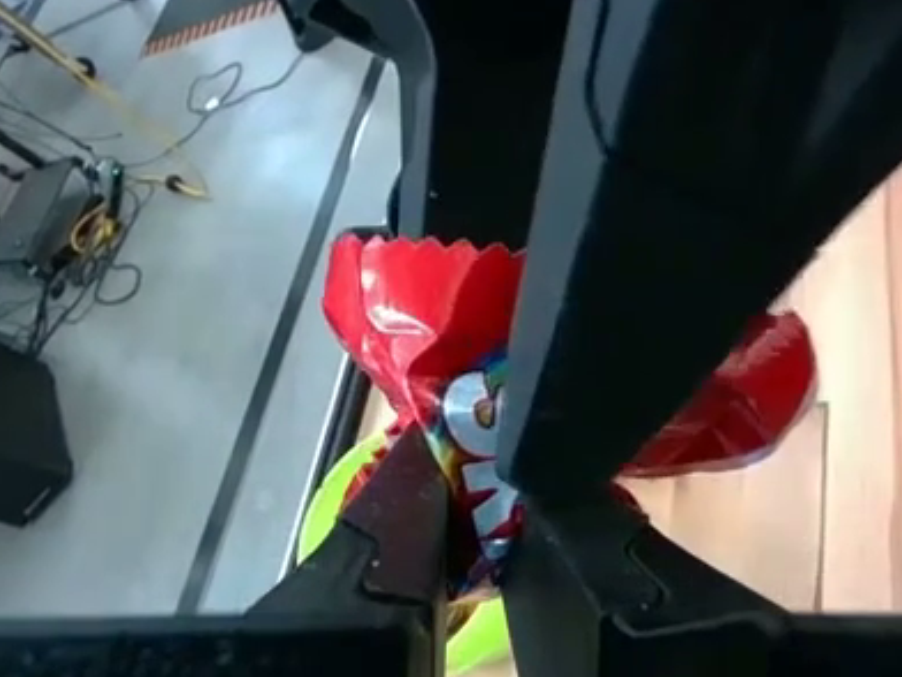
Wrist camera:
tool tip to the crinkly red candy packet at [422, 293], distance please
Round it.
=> 1 in
